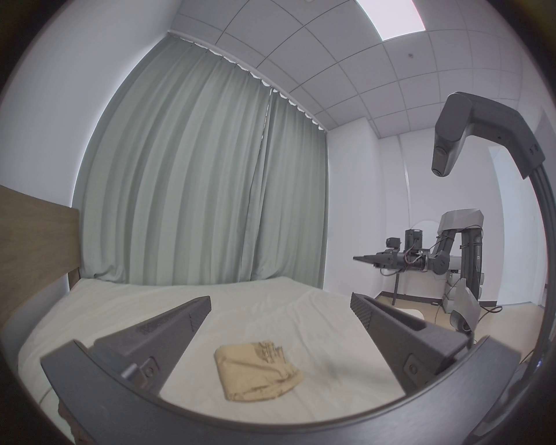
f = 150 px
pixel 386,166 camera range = 234 centimeters
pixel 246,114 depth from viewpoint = 146 centimeters
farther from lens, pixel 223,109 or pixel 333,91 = Pixel 333,91
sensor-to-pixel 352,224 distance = 204 centimeters
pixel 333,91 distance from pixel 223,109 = 159 centimeters
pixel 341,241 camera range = 211 centimeters
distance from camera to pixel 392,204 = 221 centimeters
